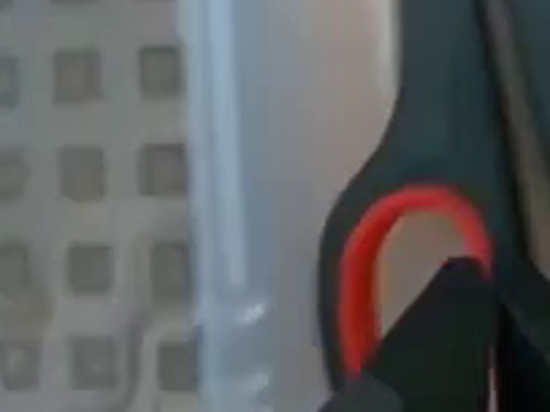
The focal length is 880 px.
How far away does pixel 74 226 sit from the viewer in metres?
0.160

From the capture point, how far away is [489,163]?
11.2cm

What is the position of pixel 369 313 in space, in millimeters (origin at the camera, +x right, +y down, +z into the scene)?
(14, 15, 124)

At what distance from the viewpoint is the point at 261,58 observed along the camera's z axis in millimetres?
139

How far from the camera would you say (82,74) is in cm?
15.5

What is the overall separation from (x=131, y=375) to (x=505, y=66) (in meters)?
0.084

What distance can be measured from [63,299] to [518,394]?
9.7 cm

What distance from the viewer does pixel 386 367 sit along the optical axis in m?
0.076

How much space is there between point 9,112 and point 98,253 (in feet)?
0.098

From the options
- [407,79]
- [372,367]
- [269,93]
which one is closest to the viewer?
[372,367]

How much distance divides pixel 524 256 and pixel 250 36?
0.056 meters

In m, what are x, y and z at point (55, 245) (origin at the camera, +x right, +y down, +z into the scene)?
(-0.038, 0.007, 0.162)

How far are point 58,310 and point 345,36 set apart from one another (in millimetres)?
72

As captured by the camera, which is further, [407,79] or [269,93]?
[269,93]

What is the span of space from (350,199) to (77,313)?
0.062 metres

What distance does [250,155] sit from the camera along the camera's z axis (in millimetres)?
143

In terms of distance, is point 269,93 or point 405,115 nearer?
point 405,115

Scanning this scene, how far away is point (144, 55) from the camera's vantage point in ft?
0.488

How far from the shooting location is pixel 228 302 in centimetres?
14.7

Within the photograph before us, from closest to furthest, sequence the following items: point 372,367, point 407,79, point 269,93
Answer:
point 372,367 < point 407,79 < point 269,93

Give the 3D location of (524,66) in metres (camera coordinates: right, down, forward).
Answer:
(0.033, -0.018, 0.111)

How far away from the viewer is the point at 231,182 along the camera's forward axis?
0.145 metres
